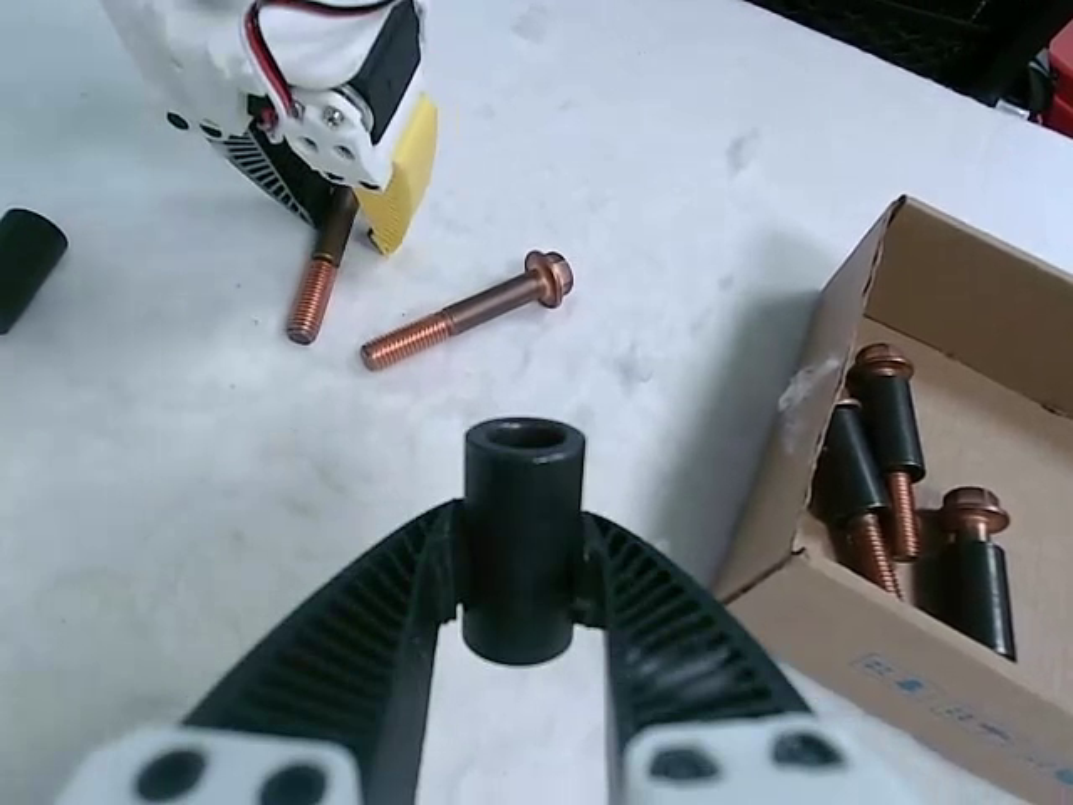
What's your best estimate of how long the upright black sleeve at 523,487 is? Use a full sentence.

Physically, the upright black sleeve at 523,487 is about 1.7 in in length.

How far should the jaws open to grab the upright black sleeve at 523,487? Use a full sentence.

The physical width of the upright black sleeve at 523,487 comes out to 0.8 in.

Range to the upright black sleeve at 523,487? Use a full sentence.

The camera sees the upright black sleeve at 523,487 at a depth of 4.9 in.

